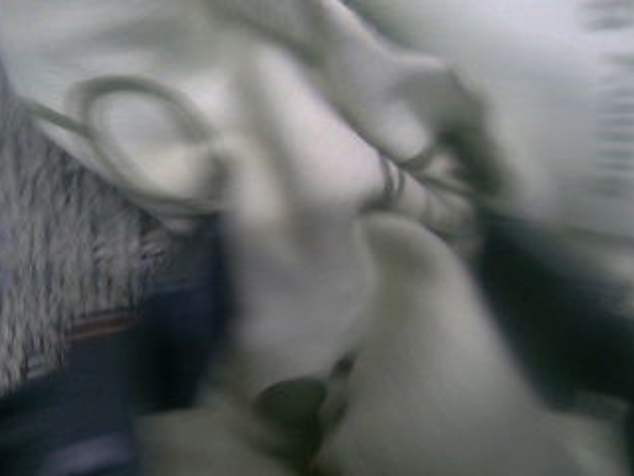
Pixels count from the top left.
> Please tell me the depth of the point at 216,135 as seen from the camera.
10.2cm
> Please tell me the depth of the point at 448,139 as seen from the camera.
10.4cm
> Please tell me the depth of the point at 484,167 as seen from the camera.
10.3cm
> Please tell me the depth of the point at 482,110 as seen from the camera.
10.3cm
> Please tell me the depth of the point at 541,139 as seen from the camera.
10.4cm
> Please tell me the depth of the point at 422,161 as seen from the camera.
10.3cm
